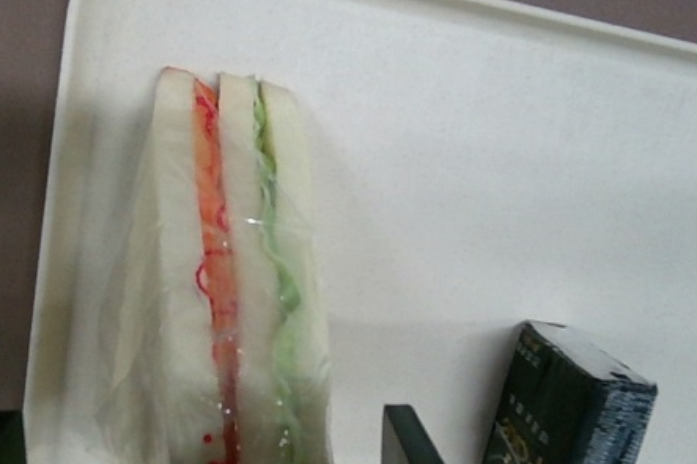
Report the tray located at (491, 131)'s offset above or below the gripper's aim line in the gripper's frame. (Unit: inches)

up: 2.8

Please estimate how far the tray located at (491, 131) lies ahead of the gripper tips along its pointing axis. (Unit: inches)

3.3

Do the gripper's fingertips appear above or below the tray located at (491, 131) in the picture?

below

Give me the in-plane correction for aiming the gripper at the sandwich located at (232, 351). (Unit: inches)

left: 0.1; up: 0.9

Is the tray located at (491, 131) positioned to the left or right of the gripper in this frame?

right

